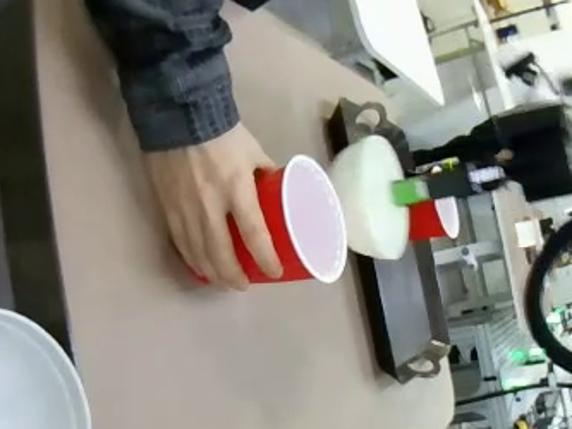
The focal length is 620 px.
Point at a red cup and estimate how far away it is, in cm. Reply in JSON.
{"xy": [303, 210], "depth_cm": 44.9}
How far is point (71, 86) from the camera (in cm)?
41.0
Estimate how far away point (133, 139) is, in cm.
46.6
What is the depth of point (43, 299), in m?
0.34
